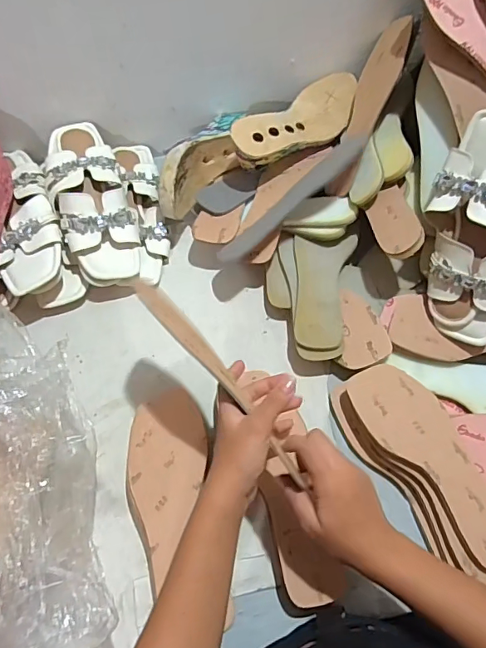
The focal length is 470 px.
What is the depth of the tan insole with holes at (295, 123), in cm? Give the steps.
Endpoints: (233, 144), (357, 83)
Real size ≈ 19.5 cm
Apparent size = √((357 - 233)² + (144 - 83)²) = 138 px
Depth = focal length · real size / apparent size = 470 · 19.5 / 138 = 66.4 cm
